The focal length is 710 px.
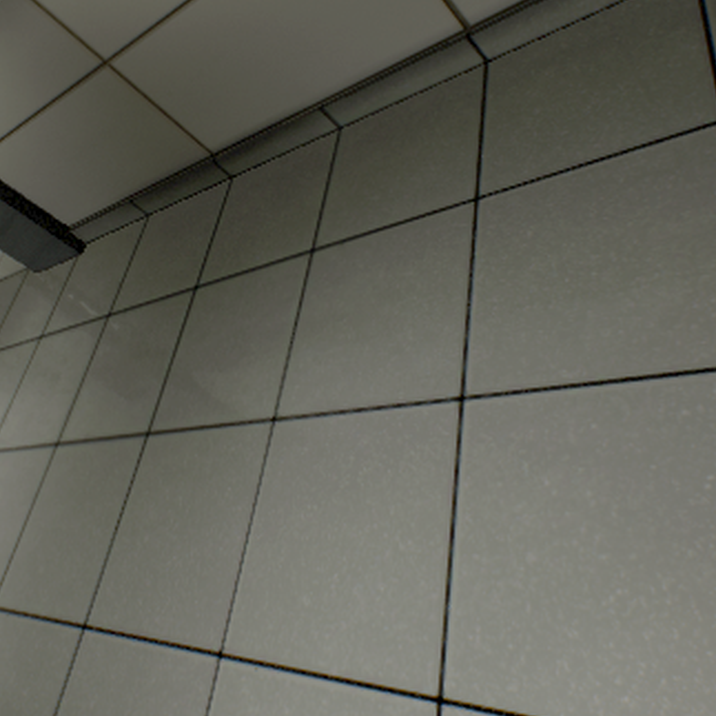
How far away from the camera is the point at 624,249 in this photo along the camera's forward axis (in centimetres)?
139

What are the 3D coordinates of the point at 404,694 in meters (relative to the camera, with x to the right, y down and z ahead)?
(0.06, 0.52, 1.27)

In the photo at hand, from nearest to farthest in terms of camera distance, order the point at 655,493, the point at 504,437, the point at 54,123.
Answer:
the point at 655,493 → the point at 504,437 → the point at 54,123

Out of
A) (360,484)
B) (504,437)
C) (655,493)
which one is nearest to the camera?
(655,493)

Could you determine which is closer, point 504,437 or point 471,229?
point 504,437

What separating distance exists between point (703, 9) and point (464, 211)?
2.10 ft

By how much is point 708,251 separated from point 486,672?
2.51ft

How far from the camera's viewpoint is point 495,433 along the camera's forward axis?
1380mm

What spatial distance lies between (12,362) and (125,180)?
966 mm

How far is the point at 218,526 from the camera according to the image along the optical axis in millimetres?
1697

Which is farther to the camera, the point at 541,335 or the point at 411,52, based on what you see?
the point at 411,52

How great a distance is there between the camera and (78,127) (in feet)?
7.72

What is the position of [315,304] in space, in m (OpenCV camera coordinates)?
(-0.12, -0.15, 1.85)

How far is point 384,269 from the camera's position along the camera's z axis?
5.76 ft

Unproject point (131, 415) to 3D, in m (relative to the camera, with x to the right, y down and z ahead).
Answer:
(-0.69, 0.17, 2.13)

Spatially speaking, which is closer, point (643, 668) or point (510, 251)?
point (643, 668)

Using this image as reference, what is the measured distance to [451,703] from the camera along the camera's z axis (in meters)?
1.22

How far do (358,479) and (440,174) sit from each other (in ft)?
2.58

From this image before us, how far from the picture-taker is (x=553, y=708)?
3.75 ft

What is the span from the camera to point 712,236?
1.30 metres

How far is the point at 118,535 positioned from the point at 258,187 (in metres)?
1.16

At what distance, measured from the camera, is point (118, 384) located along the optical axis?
7.44 feet

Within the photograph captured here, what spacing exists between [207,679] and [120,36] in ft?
5.61
